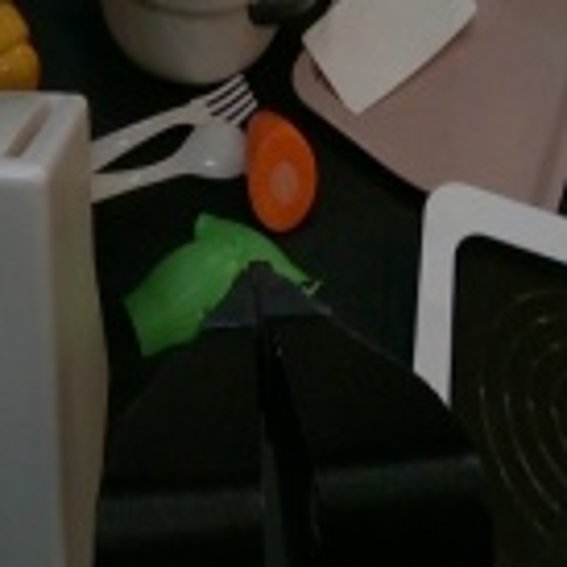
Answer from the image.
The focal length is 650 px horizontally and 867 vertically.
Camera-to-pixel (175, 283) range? about 26.1 centimeters
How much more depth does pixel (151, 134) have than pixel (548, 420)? about 6.0 centimeters
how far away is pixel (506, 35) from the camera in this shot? about 36.5 centimeters
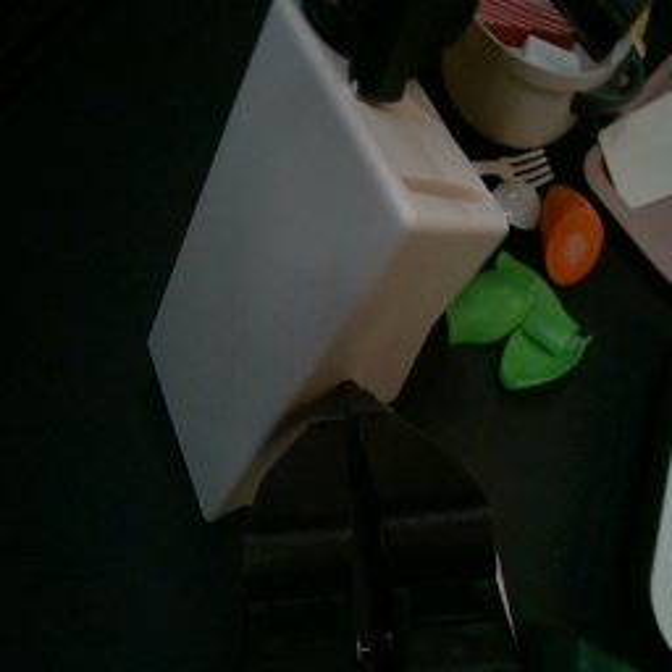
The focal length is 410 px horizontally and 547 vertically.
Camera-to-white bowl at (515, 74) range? about 22.2 centimeters
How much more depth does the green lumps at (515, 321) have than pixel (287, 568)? about 14.8 centimeters
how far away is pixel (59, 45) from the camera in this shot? about 25.5 centimeters
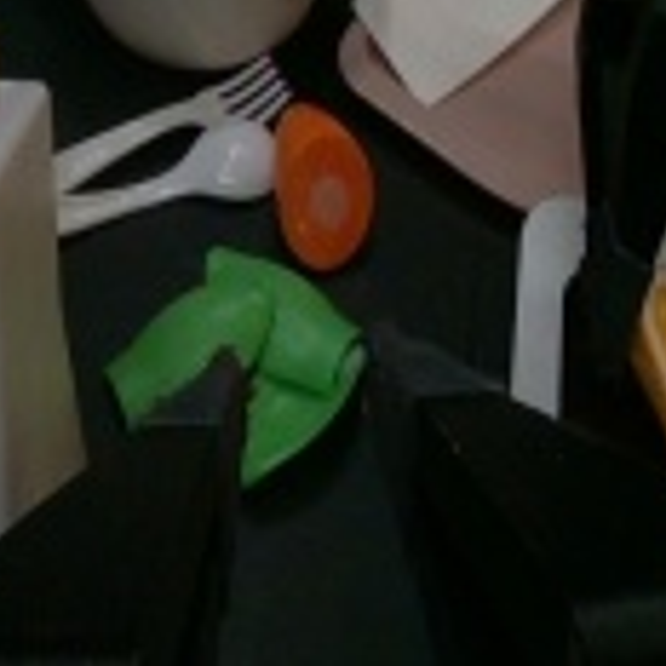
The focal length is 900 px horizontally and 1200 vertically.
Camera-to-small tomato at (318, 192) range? about 28.2 centimeters
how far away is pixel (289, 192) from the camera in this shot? about 28.1 centimeters
